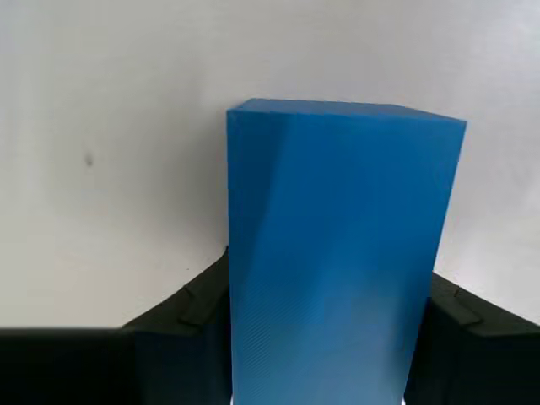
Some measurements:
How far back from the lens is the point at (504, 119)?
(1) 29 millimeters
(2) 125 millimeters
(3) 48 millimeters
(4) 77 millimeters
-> 2
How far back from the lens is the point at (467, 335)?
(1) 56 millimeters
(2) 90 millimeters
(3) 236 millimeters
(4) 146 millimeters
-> 1
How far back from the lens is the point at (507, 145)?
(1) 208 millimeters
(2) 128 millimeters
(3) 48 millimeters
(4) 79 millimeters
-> 2
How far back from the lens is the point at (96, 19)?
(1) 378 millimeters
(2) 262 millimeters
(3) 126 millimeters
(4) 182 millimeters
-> 3
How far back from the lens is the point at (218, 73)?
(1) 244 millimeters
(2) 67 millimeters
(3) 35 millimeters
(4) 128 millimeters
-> 4
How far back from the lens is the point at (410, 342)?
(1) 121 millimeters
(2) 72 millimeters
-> 2
